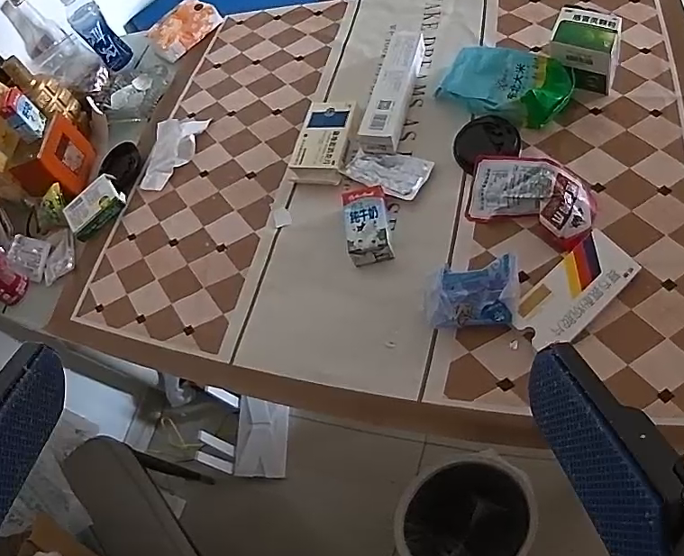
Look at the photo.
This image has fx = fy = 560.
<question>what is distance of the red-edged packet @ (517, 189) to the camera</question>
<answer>22.8 in.</answer>
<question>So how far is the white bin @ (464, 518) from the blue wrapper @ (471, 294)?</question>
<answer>27.2 in.</answer>
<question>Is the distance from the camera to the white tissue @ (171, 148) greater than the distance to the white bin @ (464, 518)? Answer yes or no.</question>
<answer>No.</answer>
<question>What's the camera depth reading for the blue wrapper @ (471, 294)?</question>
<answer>21.0 in.</answer>
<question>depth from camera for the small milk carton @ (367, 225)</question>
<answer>23.7 in.</answer>
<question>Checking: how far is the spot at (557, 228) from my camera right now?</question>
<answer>21.8 in.</answer>
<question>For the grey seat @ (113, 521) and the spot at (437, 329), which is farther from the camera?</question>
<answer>The grey seat @ (113, 521).</answer>
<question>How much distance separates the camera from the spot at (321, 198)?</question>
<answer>25.8 in.</answer>
